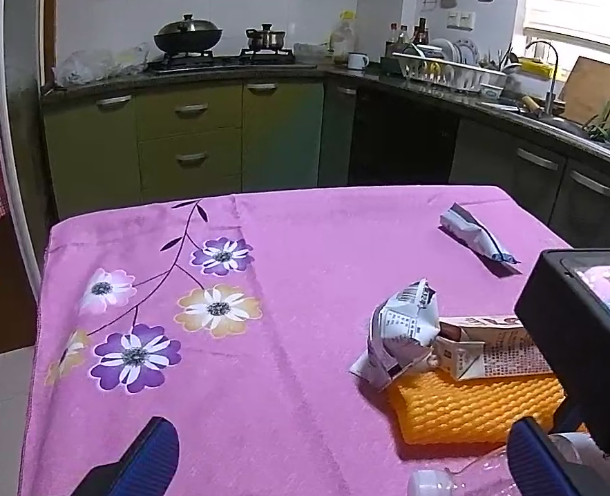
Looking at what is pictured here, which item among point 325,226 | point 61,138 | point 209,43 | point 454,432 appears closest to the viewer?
point 454,432

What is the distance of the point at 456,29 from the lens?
5.881 ft

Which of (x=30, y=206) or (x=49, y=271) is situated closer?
(x=49, y=271)

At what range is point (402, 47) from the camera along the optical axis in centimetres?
181.5

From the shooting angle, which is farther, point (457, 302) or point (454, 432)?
point (457, 302)

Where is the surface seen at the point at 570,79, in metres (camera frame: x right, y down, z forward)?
(0.979, -0.684, 1.302)

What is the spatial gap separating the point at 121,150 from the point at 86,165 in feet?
0.544

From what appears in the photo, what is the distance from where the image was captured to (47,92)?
1.452 m

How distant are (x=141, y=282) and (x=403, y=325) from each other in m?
0.253

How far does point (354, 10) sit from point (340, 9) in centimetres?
9.5

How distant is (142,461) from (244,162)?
191.5 cm

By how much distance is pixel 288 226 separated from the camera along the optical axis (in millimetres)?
484

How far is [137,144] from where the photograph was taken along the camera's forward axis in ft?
5.545

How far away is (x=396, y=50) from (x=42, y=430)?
2.053 metres

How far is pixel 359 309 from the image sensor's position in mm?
360

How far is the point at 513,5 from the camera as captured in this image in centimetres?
147.3

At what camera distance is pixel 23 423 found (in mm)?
1001

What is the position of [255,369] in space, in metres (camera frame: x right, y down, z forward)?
(-0.036, 0.086, 0.293)

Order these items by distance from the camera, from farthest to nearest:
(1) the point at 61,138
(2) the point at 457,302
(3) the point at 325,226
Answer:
(1) the point at 61,138
(3) the point at 325,226
(2) the point at 457,302

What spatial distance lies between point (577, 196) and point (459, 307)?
75.7 cm

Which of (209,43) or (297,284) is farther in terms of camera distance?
(209,43)

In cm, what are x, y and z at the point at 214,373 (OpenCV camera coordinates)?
(-6.5, 8.7, 28.8)

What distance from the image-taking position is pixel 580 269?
0.140 metres
